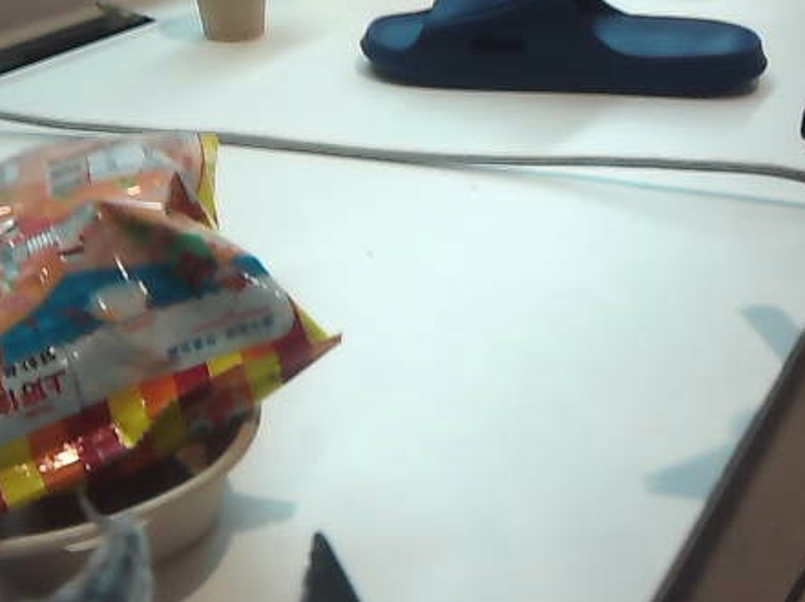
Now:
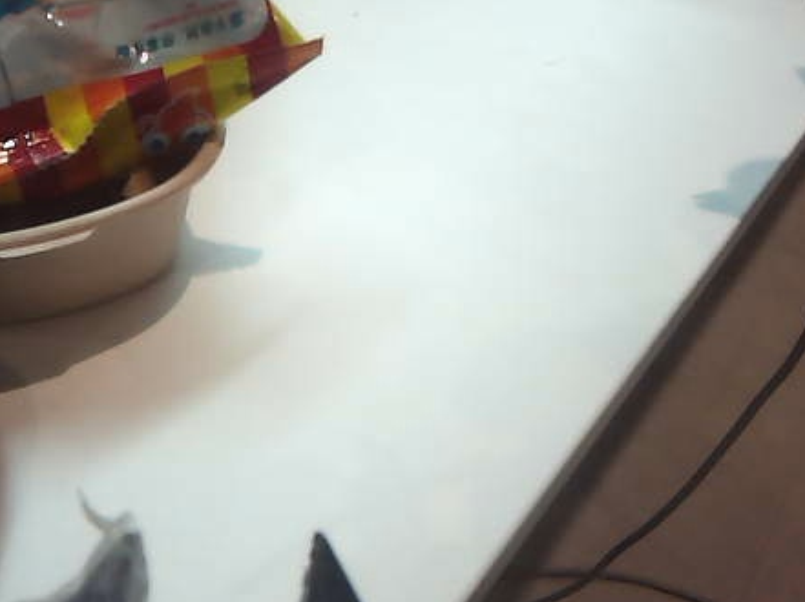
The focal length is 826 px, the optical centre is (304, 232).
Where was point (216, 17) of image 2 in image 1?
[251, 320]
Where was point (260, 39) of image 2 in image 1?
[288, 336]
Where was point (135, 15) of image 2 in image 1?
[184, 321]
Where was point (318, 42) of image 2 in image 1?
[338, 337]
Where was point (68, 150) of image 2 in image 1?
[127, 445]
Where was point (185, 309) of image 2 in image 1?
[229, 570]
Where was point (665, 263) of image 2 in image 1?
[666, 503]
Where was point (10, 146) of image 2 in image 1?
[79, 444]
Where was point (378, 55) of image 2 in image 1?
[392, 295]
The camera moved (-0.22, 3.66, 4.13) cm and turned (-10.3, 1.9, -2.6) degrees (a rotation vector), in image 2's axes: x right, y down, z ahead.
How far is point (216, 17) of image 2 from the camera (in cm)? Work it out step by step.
Match in image 1: (251, 320)
Lens distortion: small
Without the rotation = (251, 320) rotated by (10.3, -1.9, 2.6) degrees = (223, 168)
Shift in y = 168 - 17 = 151 px
Pixels from centre = 168 - 232 = -64 px
Depth = (focal length · move down - pixels from centre · move ahead) / shift = (826 · 3.66 - (-64) · 4.13) / 151 = (3023.16 - (-264.32)) / 151 = 3287.48 / 151 = 21.8 cm
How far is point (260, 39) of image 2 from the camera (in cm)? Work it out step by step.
Match in image 1: (288, 336)
Lens distortion: small
Without the rotation = (288, 336) rotated by (10.3, -1.9, 2.6) degrees = (259, 186)
Shift in y = 186 - 39 = 147 px
Pixels from centre = 186 - 232 = -46 px
Depth = (focal length · move down - pixels from centre · move ahead) / shift = (826 · 3.66 - (-46) · 4.13) / 147 = (3023.16 - (-189.98)) / 147 = 3213.14 / 147 = 21.9 cm
